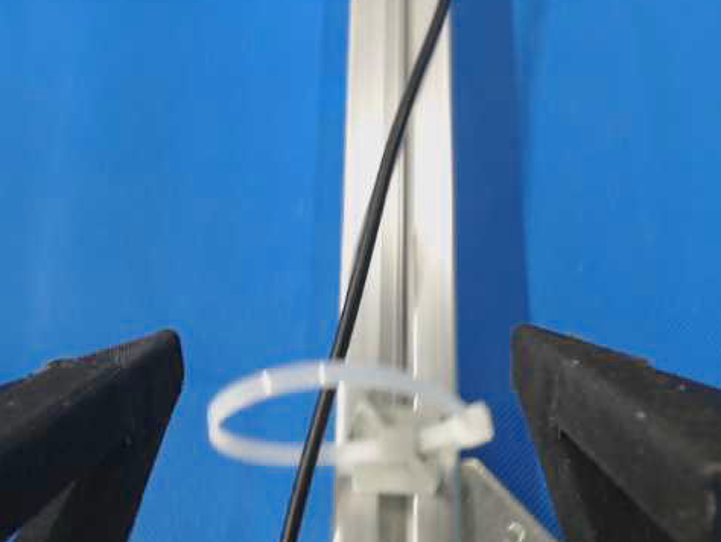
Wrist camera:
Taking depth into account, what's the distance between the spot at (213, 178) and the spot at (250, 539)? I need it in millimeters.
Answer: 111 mm
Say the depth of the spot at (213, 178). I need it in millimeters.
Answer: 302 mm
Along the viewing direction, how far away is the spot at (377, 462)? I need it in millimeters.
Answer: 221 mm
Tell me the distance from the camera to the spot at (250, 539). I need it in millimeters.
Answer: 249 mm
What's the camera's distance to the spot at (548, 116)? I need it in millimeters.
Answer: 311 mm
